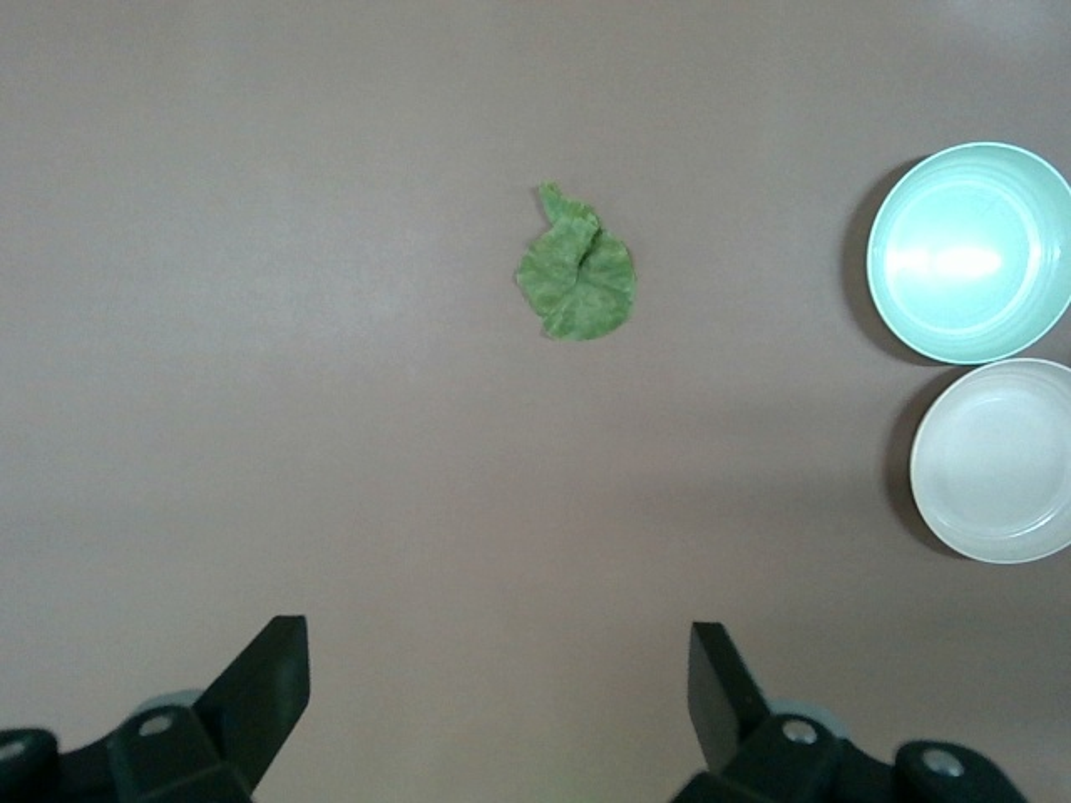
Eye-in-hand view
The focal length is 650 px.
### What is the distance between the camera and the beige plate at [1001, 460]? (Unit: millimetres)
627 mm

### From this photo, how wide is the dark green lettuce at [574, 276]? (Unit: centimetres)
11 cm

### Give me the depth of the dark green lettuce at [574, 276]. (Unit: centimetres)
61 cm

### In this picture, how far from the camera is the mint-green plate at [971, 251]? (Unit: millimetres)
606 mm

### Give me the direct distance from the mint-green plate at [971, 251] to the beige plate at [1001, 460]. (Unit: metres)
0.20 m

